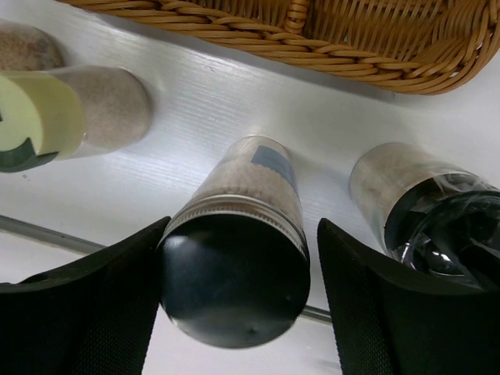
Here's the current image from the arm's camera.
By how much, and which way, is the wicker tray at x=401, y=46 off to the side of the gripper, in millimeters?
Right 102 millimeters
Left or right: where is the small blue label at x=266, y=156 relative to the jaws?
Right
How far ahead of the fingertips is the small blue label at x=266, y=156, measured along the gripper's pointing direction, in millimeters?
42 millimeters
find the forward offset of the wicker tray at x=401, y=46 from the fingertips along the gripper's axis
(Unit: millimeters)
122 millimeters
